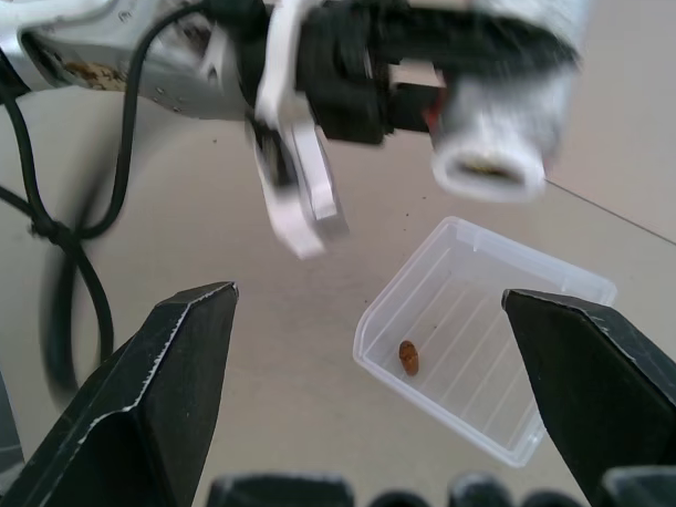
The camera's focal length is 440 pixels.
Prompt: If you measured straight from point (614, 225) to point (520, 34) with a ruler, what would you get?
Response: About 23.0 cm.

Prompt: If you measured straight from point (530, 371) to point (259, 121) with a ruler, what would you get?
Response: About 11.7 cm.

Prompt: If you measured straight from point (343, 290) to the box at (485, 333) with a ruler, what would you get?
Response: About 9.9 cm.

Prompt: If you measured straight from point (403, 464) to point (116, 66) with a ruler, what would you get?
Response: About 24.0 cm.

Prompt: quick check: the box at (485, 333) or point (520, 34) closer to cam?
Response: Point (520, 34).

